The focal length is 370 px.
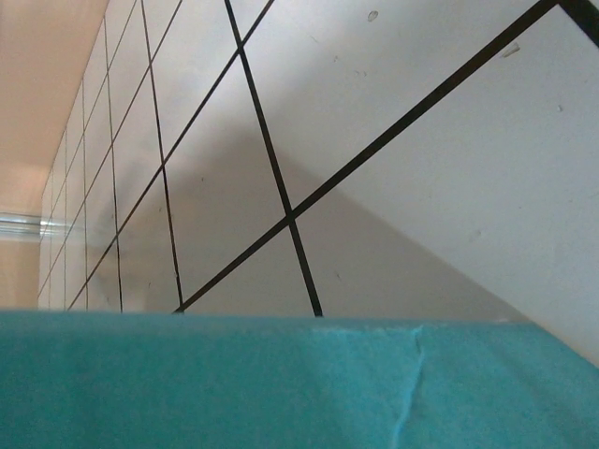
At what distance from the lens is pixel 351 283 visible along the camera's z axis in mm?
117

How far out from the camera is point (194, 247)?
0.658ft

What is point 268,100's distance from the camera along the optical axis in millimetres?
162

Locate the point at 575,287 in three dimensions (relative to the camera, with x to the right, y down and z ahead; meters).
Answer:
(0.056, 0.012, 0.074)

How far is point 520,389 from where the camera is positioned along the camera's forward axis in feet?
0.221

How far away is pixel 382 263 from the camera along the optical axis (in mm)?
109

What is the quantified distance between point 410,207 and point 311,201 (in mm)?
41

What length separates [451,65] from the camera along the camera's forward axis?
9.9 centimetres

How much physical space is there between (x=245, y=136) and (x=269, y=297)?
7.6 cm

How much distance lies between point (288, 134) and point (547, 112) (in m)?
0.091

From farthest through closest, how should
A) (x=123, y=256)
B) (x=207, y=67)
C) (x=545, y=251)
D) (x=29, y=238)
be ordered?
(x=29, y=238)
(x=123, y=256)
(x=207, y=67)
(x=545, y=251)

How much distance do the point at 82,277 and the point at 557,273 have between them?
0.417 m

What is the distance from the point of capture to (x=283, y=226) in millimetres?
145

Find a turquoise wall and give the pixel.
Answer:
[235, 383]

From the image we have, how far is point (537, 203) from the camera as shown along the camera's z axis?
0.263 ft

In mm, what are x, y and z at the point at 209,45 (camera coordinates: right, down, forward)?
(-52, -106, 212)

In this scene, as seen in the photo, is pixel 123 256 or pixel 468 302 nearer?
pixel 468 302
